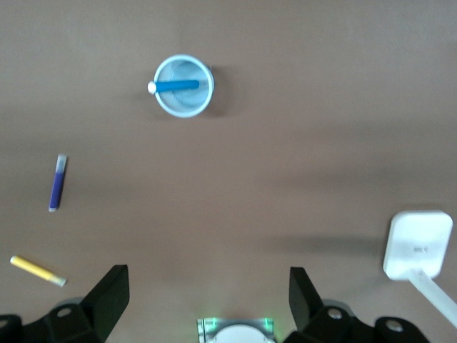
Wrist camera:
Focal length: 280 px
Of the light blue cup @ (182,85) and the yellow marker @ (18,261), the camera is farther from the yellow marker.
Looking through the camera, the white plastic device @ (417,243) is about 59.1 cm away.
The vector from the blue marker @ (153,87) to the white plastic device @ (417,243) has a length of 61.6 cm.
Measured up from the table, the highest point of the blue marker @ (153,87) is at 11.4 cm.
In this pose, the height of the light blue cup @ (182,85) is 11.0 cm.
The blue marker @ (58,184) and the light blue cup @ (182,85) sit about 36.2 cm from each other.
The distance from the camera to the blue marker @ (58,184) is 58.4 cm.
